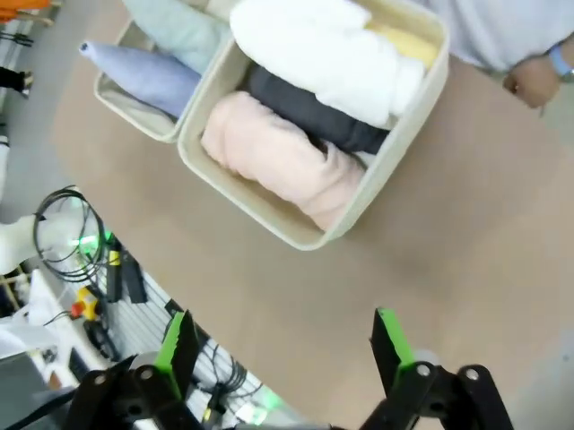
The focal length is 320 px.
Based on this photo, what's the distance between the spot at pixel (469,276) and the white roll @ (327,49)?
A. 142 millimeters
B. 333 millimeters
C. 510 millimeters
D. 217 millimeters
B
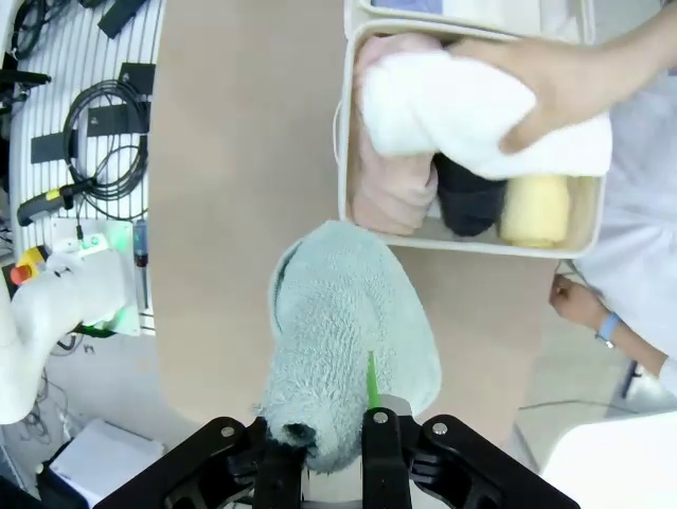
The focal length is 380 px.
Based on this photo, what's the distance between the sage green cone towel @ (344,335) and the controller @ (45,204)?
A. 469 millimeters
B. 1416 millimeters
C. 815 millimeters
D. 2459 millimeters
C
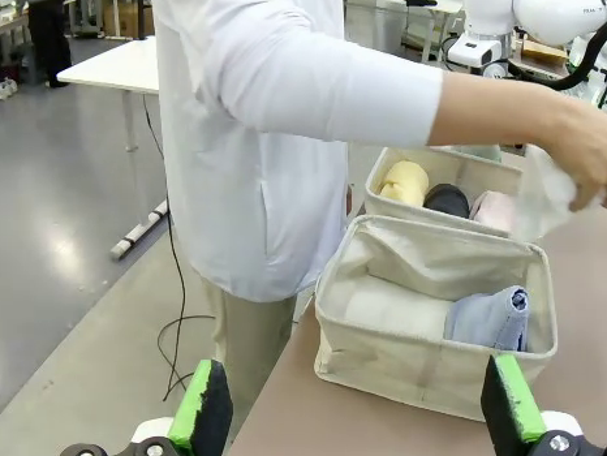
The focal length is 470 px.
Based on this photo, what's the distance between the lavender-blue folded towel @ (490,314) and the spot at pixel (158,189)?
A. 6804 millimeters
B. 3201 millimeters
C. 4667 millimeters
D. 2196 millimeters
D
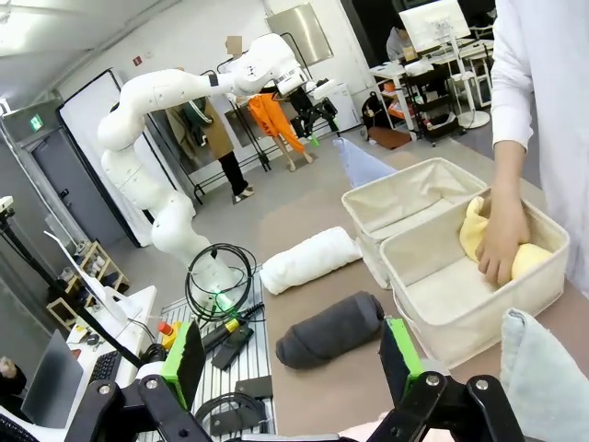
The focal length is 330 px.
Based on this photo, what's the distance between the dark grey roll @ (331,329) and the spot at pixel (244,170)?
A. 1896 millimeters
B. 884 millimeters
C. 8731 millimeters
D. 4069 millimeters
D
